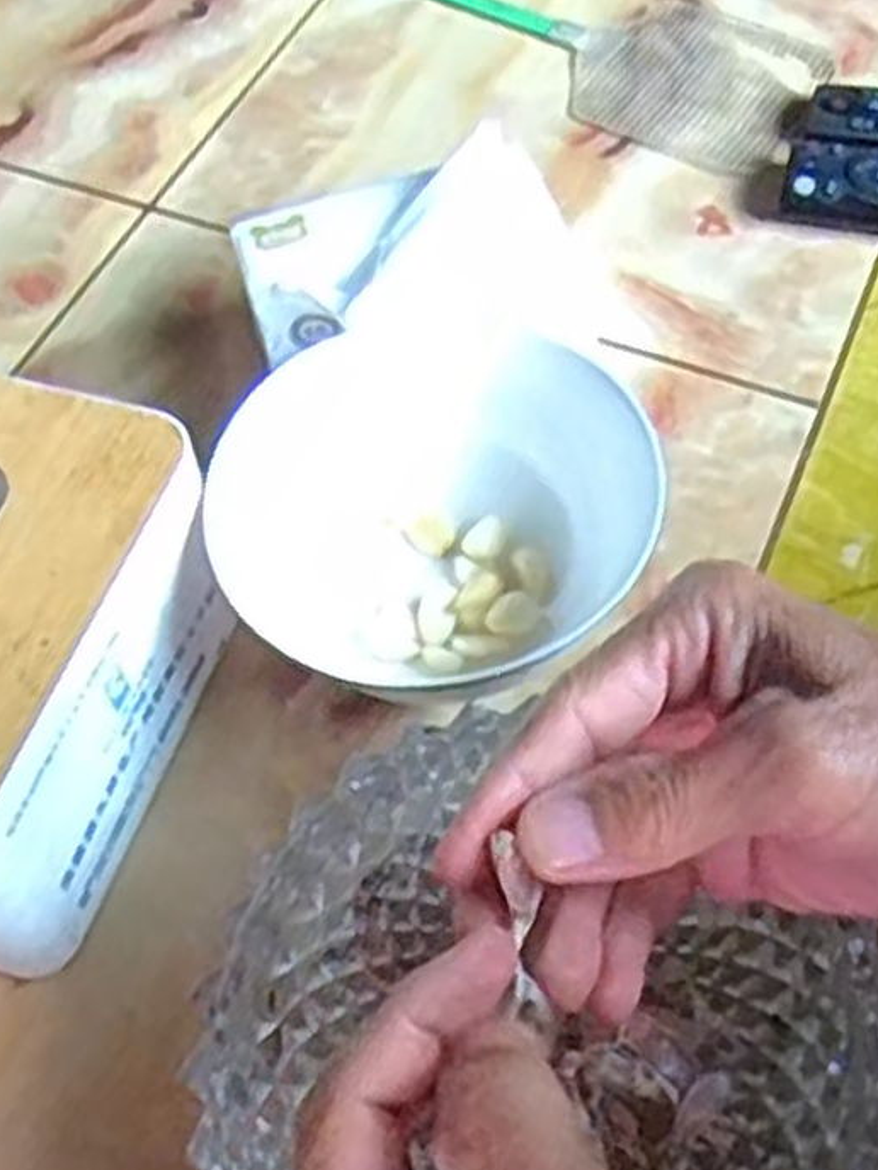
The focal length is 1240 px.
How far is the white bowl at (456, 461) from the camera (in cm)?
42.3
